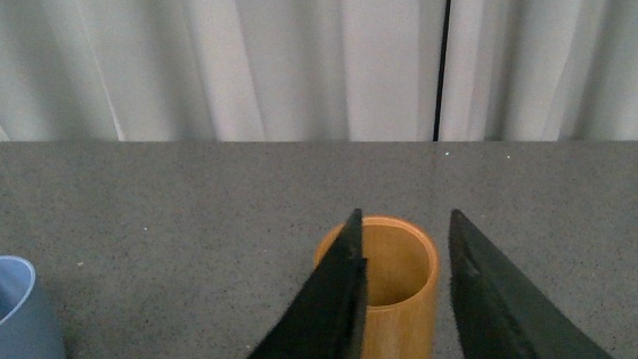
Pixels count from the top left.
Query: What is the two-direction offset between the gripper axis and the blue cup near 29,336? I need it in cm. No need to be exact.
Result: left by 24cm, down by 22cm
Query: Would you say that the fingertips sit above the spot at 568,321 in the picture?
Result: yes
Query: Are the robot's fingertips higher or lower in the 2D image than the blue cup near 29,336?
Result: higher
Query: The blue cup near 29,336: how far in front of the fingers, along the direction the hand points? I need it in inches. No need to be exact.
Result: ~5in
